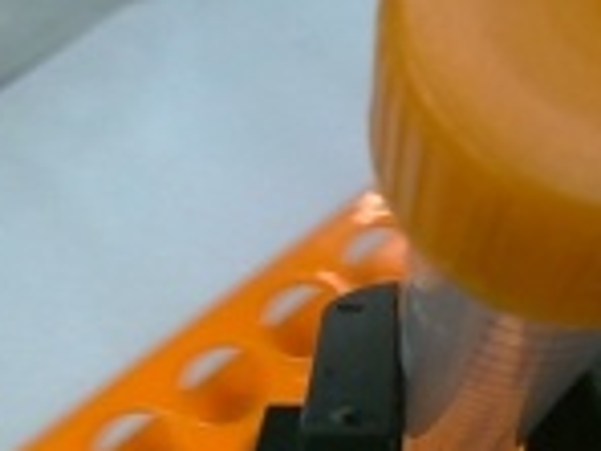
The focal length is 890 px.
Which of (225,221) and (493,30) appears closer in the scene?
(493,30)

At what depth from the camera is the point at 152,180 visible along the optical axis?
0.908 feet

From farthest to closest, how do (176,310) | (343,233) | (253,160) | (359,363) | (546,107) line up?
(253,160) → (176,310) → (343,233) → (359,363) → (546,107)

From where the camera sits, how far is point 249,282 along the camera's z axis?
19.8 cm

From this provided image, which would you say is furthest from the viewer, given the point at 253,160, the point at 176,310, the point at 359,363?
the point at 253,160

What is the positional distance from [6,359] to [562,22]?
23.4 cm

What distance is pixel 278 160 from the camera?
275mm

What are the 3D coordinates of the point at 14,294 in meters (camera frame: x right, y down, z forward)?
(-0.082, 0.020, 0.261)

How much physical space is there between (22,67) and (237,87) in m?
0.073

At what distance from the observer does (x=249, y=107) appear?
0.943ft

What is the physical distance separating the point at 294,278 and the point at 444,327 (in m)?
0.130

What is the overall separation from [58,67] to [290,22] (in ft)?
0.258

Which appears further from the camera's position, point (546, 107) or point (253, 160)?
point (253, 160)

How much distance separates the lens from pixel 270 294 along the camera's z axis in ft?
0.641

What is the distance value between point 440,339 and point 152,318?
0.620ft

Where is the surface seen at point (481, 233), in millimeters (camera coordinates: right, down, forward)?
(9, 0, 44)

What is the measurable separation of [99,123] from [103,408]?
0.423ft

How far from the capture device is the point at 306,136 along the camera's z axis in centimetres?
27.9

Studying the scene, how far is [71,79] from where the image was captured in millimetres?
303

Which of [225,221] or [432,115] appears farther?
[225,221]

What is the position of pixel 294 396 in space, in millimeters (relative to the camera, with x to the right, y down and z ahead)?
(-1, 35, 181)

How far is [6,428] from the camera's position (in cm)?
23.9

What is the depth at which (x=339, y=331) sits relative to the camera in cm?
9.5
